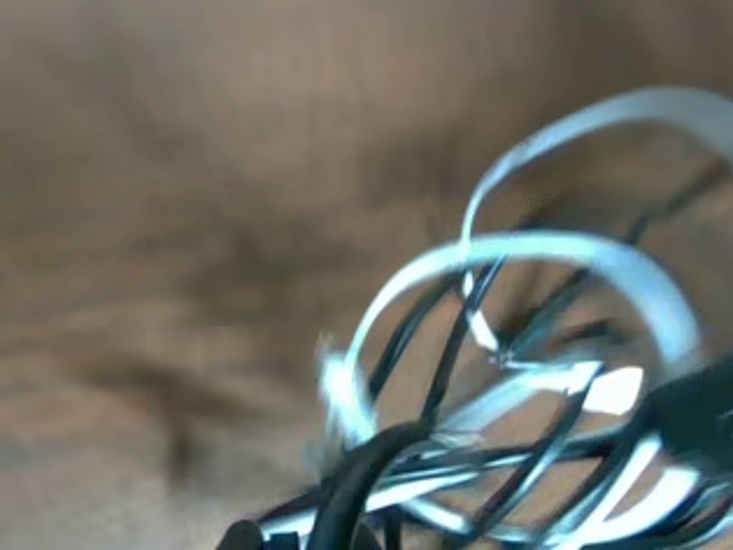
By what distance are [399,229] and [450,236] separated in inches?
0.87

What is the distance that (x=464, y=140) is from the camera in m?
0.320

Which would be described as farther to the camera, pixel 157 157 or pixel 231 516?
pixel 157 157

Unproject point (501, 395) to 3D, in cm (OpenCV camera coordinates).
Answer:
(5.2, 4.7, 30.3)

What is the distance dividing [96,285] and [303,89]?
11.2 cm

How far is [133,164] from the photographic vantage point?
269 mm

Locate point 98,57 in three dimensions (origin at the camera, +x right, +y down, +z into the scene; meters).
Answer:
(-0.099, -0.081, 0.274)

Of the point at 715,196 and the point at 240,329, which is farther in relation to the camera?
the point at 715,196

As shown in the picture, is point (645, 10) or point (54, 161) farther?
point (645, 10)

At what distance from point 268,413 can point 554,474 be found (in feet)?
0.425

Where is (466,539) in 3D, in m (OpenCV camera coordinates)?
(0.039, 0.104, 0.299)

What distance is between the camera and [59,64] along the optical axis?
0.880 ft

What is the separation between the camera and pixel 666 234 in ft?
1.137

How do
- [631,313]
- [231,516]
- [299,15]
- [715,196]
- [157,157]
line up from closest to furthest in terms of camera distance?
[231,516], [157,157], [299,15], [631,313], [715,196]

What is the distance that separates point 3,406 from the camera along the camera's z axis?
235 mm

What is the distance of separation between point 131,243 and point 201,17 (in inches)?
3.77

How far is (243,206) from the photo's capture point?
0.918 ft

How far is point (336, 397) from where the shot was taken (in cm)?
27.5

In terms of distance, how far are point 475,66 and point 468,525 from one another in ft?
0.626

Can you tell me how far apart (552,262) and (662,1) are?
0.151 m

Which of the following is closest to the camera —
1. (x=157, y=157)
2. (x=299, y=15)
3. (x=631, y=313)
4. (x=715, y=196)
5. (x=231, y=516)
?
(x=231, y=516)

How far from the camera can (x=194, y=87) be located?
284 millimetres

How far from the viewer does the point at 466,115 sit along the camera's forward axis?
12.75 inches
